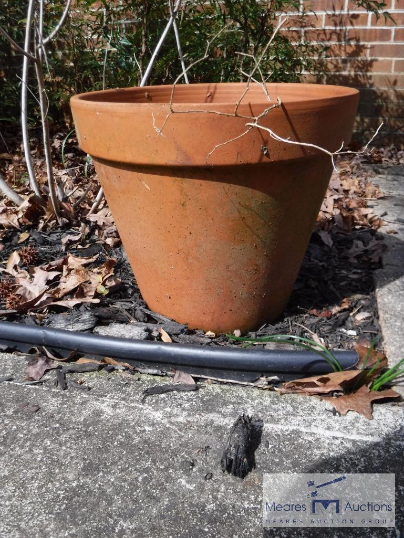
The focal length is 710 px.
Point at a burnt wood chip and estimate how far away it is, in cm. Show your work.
Position in the image: (241, 446)
Edge pixels: (234, 475), (250, 417)
Size in the image = √((250 − 234)² + (475 − 417)²) = 60 px
Real size ≈ 7.2 cm
Distance = focal length × real size / size in the image = 710 × 7.2 / 60 = 85.2 cm
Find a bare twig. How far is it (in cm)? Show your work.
Position in the image: (313, 145)
Edge pixels: (246, 125), (365, 151)
Size in the image = √((365 − 246)² + (151 − 125)²) = 122 px
Real size ≈ 15.1 cm
Distance = focal length × real size / size in the image = 710 × 15.1 / 122 = 87.9 cm
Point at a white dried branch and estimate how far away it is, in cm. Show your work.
Position in the image: (46, 132)
Edge pixels: (41, 0), (56, 214)
Size in the image = √((56 − 41)² + (214 − 0)²) = 215 px
Real size ≈ 37.6 cm
Distance = focal length × real size / size in the image = 710 × 37.6 / 215 = 124.2 cm
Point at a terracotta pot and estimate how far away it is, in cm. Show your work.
Position in the image: (215, 197)
Edge pixels: (167, 85), (267, 320)
Size in the image = √((267 − 167)² + (320 − 85)²) = 255 px
Real size ≈ 34.3 cm
Distance = focal length × real size / size in the image = 710 × 34.3 / 255 = 95.5 cm
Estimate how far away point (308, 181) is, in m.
0.963
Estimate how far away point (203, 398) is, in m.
0.940
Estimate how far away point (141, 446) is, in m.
0.860
